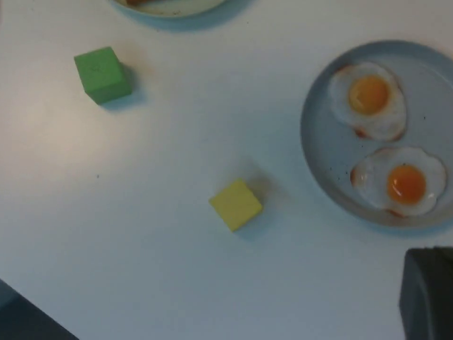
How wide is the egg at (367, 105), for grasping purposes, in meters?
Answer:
about 0.080 meters
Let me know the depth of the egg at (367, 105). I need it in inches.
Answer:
about 17.5 inches
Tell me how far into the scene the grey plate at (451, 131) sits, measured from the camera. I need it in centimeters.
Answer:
about 45.8 centimeters
